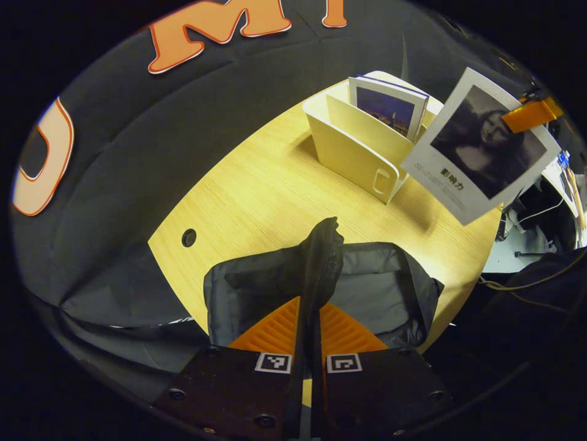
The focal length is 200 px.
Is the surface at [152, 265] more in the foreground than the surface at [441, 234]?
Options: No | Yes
No
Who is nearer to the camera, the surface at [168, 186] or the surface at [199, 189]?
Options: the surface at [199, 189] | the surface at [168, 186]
the surface at [168, 186]
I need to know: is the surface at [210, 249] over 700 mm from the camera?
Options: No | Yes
No
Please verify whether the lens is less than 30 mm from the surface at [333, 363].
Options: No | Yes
No
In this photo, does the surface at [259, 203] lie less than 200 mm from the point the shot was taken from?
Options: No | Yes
No
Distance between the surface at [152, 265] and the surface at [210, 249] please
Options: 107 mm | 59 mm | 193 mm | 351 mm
351 mm
